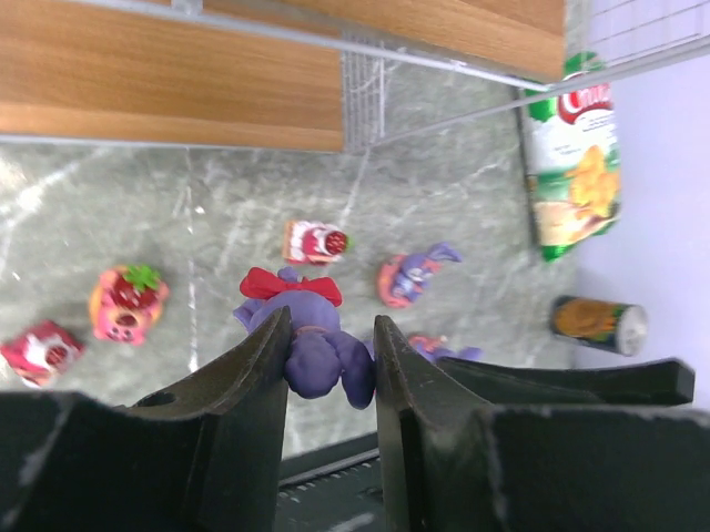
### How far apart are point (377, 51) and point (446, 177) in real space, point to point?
36.7cm

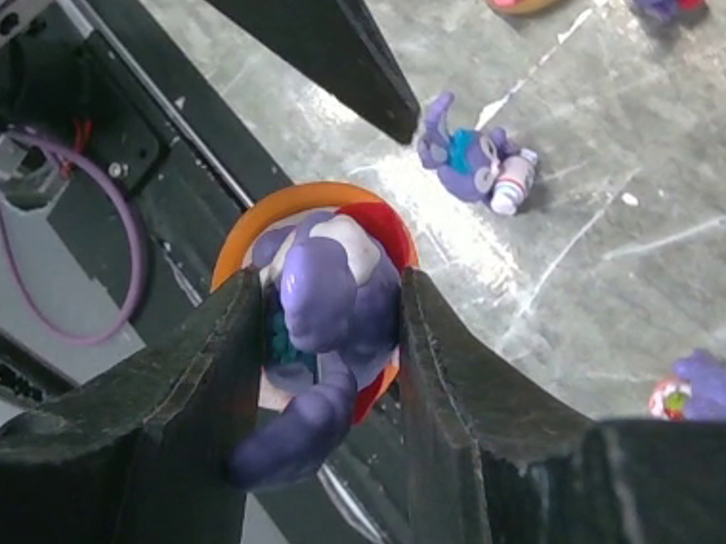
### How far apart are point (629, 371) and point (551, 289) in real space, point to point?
5.6cm

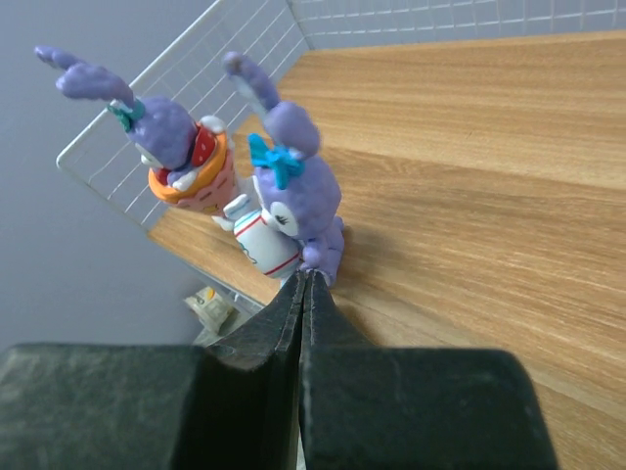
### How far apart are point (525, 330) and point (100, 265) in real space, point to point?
65.2cm

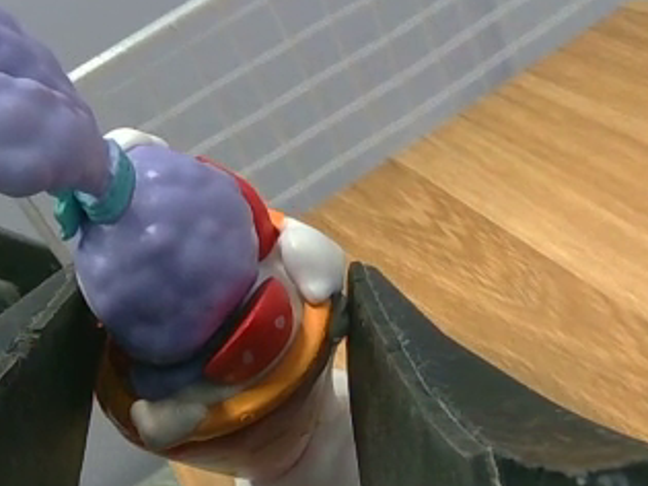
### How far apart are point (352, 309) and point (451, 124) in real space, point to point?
12.2cm

